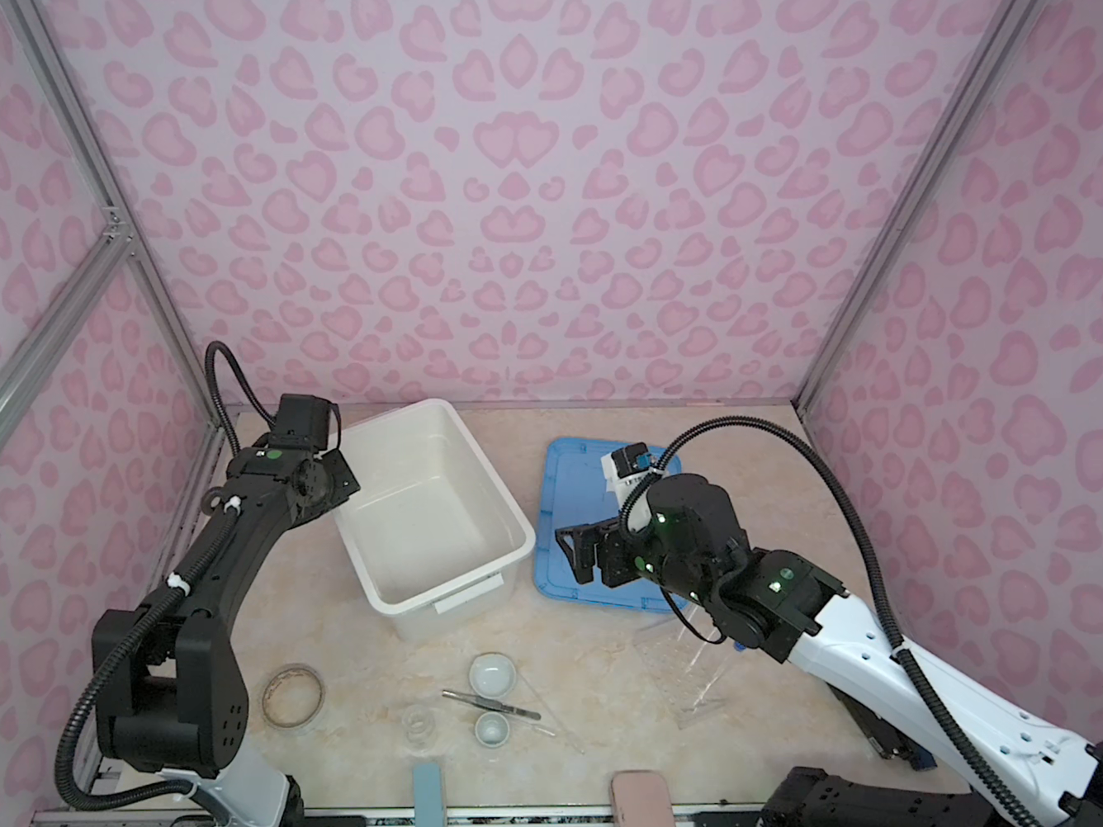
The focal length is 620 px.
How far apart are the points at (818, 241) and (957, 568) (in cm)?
54.2
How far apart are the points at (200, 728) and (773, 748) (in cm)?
73.2
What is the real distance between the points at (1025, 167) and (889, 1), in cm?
26.5
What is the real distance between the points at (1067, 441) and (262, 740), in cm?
107.1
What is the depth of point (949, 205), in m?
0.896
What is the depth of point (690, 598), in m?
0.583
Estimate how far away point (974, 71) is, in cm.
79.8
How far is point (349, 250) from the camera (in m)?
1.013
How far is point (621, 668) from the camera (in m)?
0.898
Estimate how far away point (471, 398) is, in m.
1.258
